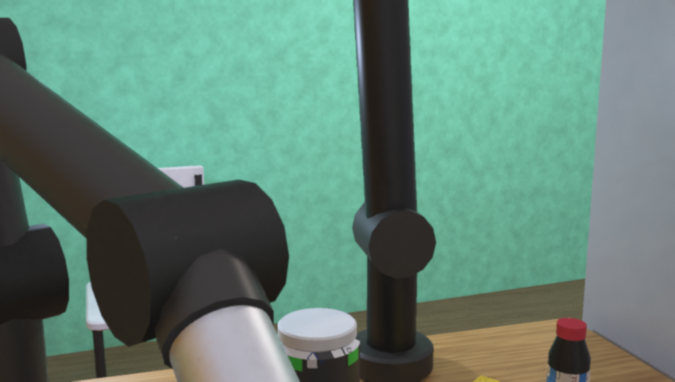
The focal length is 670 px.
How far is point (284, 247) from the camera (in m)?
0.456
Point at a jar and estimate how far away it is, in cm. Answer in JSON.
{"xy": [321, 344], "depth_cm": 63.2}
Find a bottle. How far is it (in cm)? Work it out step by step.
Position in the image: (569, 352)
Edge pixels: (549, 349), (587, 349)
Apparent span = 587 - 549 = 38 px
Actual span ~ 3.8 cm
Distance = focal length * actual span / apparent span = 670 * 3.8 / 38 = 67.0 cm
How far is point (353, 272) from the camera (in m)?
3.258
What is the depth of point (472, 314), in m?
3.258
